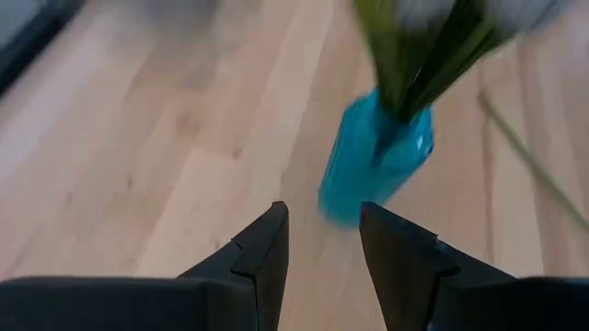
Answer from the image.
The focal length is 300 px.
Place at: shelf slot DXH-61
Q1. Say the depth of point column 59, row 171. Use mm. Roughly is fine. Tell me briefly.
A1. Roughly 269 millimetres from the viewpoint.

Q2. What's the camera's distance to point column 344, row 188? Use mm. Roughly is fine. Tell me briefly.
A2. About 208 millimetres.

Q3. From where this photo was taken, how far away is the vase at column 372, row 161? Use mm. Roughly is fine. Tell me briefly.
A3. Depth: 171 millimetres.

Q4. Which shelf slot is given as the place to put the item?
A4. The item should go in shelf slot DXH-61.

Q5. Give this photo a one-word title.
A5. Stems

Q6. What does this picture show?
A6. A blurry view past two black gripper fingers shows a blue container holding green stems on a light wooden surface, with another thin green stem lying to the right.

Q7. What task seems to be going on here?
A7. The gripper seems to be arranging stems in a blue container.

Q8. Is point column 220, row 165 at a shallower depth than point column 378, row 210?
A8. no

